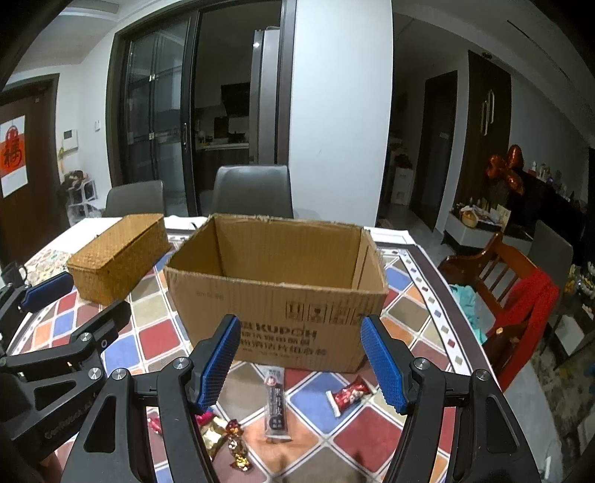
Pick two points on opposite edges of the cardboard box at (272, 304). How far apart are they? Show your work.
Real size: about 20.1 cm
Opposite edges: (266, 364), (282, 219)
Size in the image = sqrt((282 - 266)^2 + (364 - 219)^2) = 146 px
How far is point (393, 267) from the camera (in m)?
0.509
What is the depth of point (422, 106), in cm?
254.8
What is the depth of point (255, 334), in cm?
24.3
